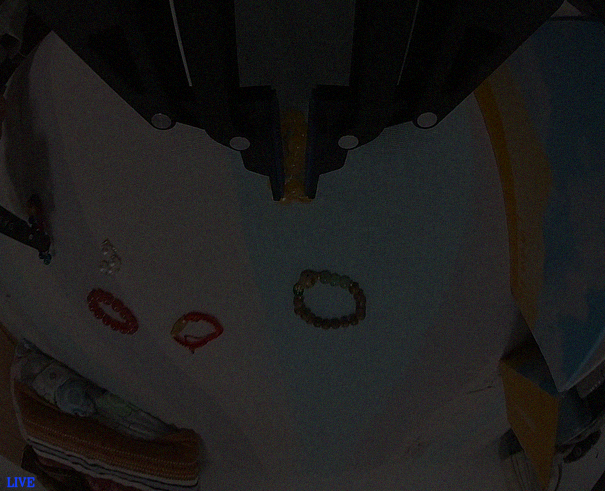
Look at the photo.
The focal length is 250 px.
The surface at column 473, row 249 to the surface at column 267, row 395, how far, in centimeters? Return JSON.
{"value_cm": 32.8}
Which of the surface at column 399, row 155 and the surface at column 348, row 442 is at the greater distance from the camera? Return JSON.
{"value": "surface at column 348, row 442"}
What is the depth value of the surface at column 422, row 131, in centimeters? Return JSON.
{"value_cm": 12.1}
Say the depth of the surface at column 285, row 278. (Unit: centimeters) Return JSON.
{"value_cm": 18.1}
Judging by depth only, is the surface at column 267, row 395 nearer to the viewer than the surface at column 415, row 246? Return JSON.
{"value": false}
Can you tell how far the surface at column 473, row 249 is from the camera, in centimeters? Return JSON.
{"value_cm": 16.1}
